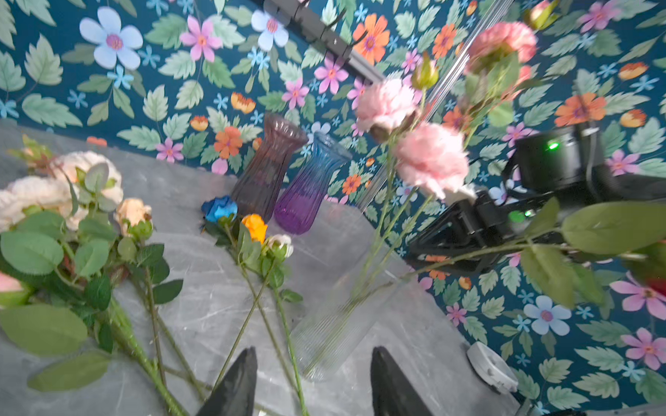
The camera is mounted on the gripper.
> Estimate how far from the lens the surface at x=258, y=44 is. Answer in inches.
22 inches
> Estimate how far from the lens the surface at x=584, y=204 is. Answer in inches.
12 inches
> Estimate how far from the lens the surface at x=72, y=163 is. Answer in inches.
11 inches
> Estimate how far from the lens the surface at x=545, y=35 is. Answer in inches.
30 inches
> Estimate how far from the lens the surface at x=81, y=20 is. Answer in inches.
16 inches
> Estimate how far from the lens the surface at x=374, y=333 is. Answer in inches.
20 inches
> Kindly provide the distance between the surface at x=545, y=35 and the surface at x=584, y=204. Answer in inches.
27 inches
